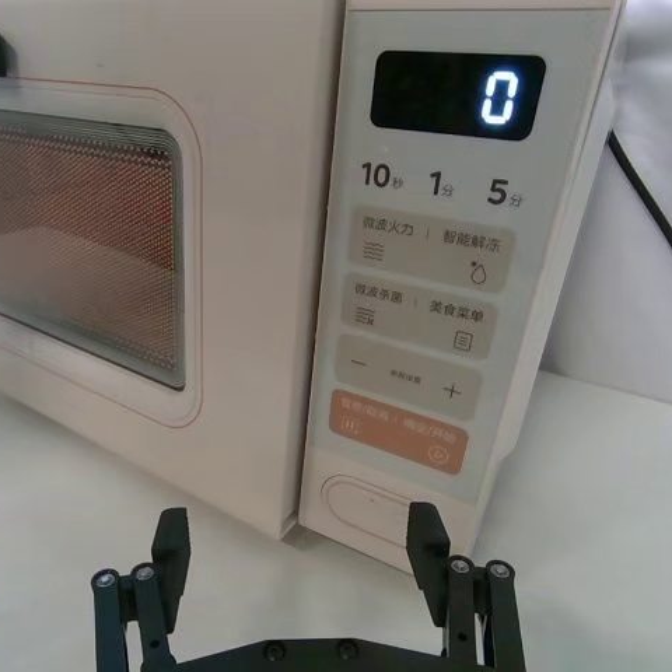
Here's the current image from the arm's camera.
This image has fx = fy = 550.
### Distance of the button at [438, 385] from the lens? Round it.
22 cm.

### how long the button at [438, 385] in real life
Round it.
6 cm.

